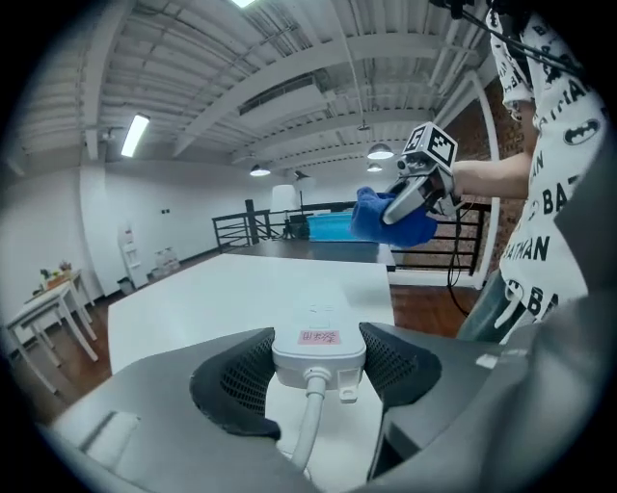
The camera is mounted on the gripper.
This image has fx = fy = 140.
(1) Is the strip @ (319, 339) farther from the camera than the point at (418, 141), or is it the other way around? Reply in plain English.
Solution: The point at (418, 141) is the more distant one.
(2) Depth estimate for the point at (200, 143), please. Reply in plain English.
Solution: Somewhere near 2.57 m.
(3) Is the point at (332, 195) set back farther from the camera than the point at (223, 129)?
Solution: yes
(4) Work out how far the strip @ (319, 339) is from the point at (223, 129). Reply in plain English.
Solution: approx 3.99 m
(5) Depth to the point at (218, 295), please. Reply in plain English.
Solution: Close to 0.35 m.
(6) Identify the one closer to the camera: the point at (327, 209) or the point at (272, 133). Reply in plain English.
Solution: The point at (327, 209) sits closer.
